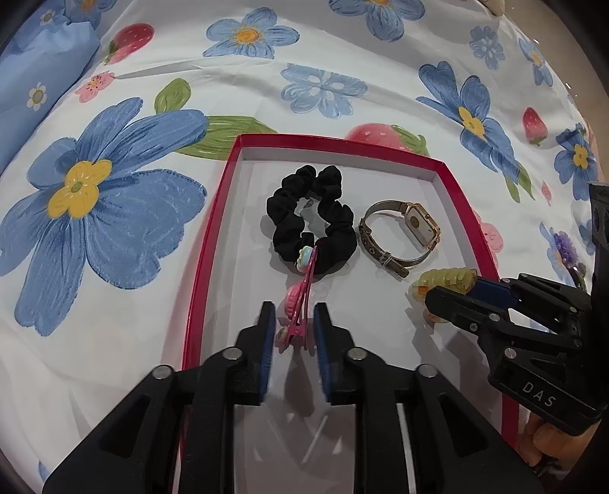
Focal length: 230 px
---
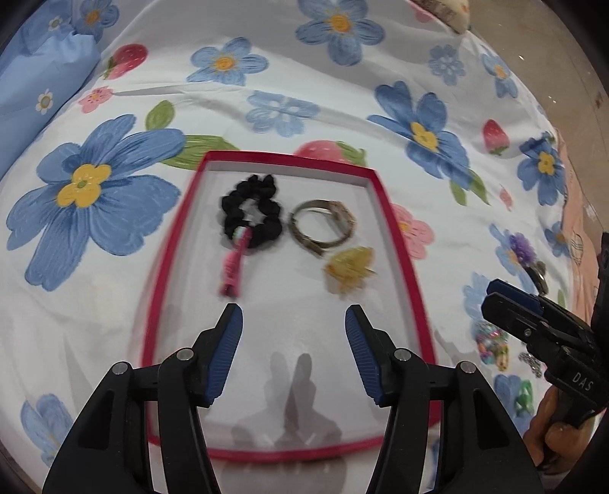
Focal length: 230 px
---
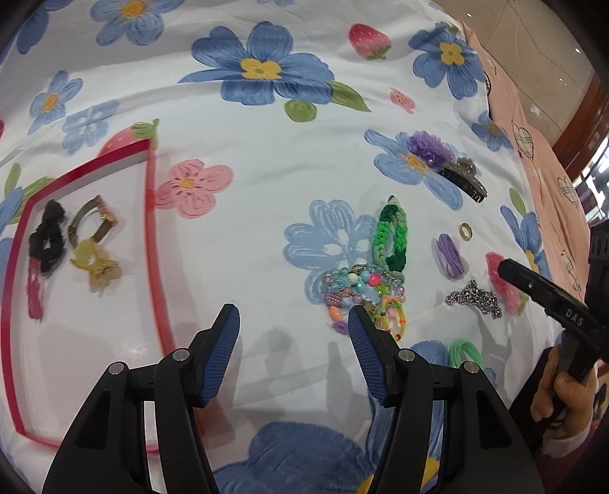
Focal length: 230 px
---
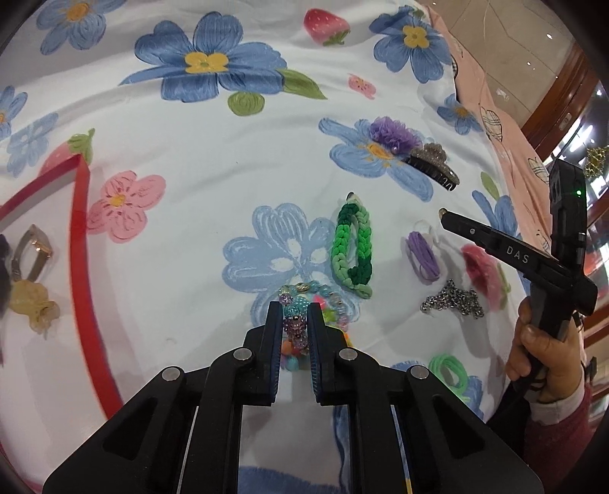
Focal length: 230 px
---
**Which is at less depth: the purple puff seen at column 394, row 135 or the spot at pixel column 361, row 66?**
The purple puff seen at column 394, row 135.

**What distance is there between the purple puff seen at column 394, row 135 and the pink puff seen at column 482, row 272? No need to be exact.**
22 cm.

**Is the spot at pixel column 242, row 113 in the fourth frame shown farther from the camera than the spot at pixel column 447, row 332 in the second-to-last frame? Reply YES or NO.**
YES.

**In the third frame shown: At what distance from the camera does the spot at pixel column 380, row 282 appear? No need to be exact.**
19 cm.

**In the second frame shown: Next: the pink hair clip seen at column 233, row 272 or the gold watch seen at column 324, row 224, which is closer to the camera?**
The pink hair clip.

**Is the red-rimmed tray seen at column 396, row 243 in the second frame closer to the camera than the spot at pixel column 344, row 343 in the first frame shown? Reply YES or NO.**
NO.

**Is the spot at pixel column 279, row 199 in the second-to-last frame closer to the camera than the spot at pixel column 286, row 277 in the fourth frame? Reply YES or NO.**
NO.

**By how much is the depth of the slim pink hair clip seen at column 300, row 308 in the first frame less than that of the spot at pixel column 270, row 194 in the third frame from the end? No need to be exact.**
10 cm.

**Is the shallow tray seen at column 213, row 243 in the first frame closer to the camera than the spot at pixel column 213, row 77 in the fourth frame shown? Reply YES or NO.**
YES.

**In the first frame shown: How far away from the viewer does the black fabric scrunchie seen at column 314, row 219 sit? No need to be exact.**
17 cm.

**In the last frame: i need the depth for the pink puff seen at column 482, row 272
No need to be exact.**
21 cm.

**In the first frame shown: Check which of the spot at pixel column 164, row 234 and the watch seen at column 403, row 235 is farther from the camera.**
The watch seen at column 403, row 235.

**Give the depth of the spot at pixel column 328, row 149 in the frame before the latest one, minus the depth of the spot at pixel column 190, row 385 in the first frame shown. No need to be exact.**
19 cm.

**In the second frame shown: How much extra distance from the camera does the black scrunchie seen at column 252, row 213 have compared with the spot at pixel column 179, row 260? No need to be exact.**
4 cm.

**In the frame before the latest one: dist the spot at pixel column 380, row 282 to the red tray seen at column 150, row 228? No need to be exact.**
19 cm.

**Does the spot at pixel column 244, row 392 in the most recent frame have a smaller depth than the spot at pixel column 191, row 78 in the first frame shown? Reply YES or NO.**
YES.

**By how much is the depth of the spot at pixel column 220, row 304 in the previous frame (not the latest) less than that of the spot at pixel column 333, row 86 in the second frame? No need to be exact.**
20 cm.

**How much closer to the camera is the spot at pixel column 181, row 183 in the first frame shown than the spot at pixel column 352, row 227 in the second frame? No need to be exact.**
6 cm.

